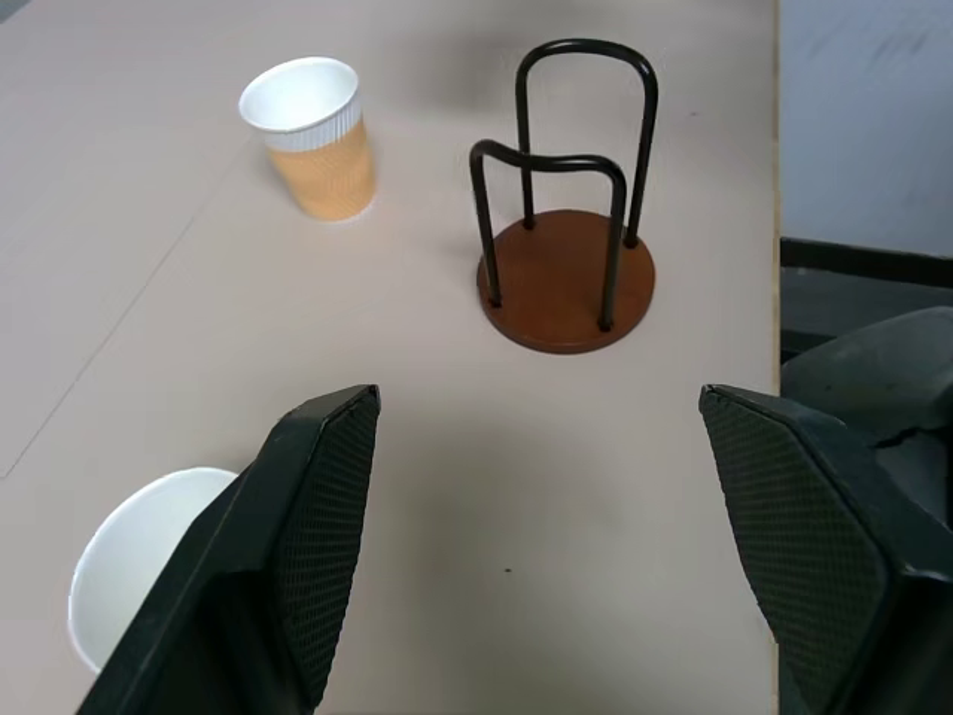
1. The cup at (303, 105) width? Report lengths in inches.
Approximately 2.4 inches.
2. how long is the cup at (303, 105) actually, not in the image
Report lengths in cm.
close to 9.9 centimetres
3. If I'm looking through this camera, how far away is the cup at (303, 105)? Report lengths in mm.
I'd say 375 millimetres.
